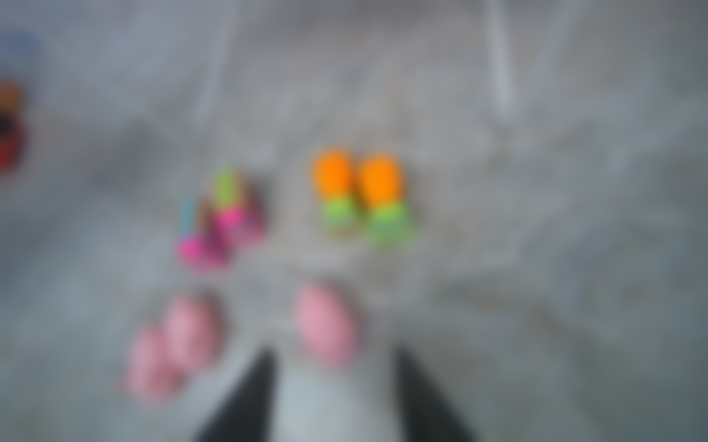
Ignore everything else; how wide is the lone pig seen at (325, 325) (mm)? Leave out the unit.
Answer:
32
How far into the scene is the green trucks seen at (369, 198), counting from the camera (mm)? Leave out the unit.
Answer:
158
